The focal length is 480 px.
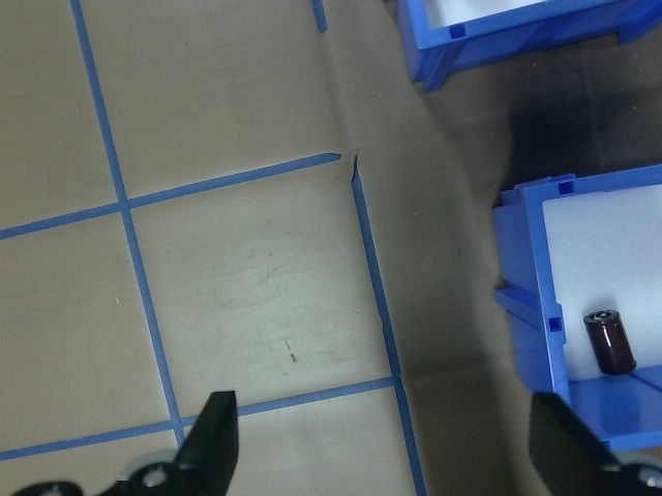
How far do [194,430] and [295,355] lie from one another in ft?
1.249

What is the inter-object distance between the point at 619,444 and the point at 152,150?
1.587ft

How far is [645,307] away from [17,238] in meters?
0.635

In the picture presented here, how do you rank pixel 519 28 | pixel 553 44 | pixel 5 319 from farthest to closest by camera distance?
pixel 5 319, pixel 553 44, pixel 519 28

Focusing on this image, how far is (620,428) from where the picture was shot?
356 mm

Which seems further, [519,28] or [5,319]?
[5,319]

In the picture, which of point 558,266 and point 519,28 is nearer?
point 519,28

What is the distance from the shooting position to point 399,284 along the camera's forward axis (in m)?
0.483

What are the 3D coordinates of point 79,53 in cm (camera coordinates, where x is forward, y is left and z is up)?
(48.8, 26.2, 20.0)

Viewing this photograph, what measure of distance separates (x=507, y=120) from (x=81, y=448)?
22.09 inches

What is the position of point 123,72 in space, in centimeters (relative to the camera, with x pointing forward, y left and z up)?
(48.7, 21.5, 17.9)

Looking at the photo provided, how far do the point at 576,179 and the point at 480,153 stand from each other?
145 millimetres

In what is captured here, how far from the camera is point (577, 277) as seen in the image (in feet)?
1.490

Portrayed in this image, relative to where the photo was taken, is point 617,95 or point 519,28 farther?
point 617,95

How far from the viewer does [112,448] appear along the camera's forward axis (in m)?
0.513

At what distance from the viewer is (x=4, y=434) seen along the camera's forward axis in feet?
1.706

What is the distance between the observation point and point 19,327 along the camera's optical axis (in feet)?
1.676

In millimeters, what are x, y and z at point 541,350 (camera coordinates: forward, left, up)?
(380, -164, -81)

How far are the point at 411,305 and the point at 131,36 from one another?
0.393m

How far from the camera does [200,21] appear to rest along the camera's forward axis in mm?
479

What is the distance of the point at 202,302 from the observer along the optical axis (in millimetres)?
497

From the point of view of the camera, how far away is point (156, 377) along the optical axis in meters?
0.505

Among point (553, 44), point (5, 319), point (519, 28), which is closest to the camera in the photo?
point (519, 28)
